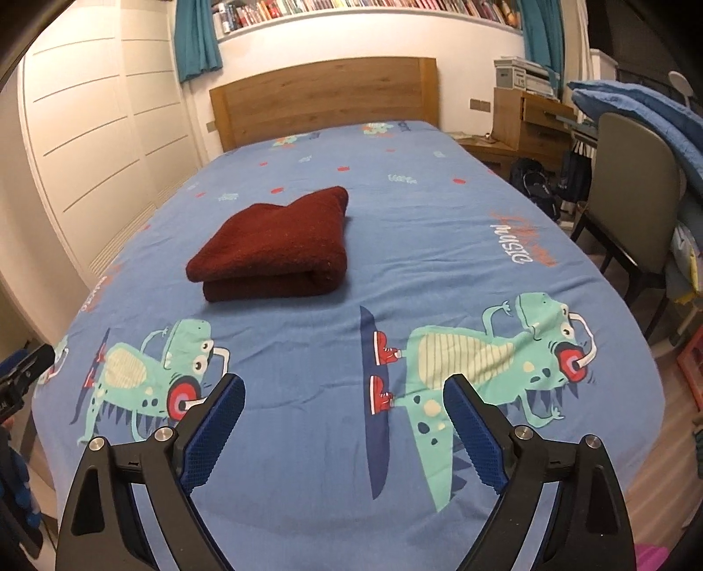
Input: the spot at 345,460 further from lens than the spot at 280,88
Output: no
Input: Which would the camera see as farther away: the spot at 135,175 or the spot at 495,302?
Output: the spot at 135,175
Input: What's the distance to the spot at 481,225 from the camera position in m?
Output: approx. 0.509 m
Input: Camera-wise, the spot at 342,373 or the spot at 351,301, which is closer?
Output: the spot at 342,373
